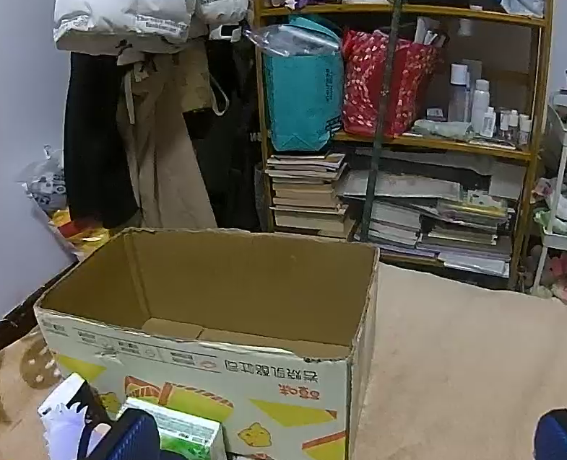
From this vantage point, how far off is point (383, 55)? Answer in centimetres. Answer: roughly 94.5 centimeters
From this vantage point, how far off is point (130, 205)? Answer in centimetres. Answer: roughly 113.7 centimeters
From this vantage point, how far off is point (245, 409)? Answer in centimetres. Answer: roughly 27.2 centimeters
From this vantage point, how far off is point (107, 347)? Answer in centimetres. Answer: roughly 28.6 centimeters
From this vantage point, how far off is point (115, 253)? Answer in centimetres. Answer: roughly 39.9 centimeters
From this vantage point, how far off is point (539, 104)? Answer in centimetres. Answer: roughly 84.2 centimeters
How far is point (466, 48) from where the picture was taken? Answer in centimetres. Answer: roughly 109.7 centimeters
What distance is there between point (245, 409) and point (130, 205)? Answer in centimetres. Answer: roughly 96.3 centimeters
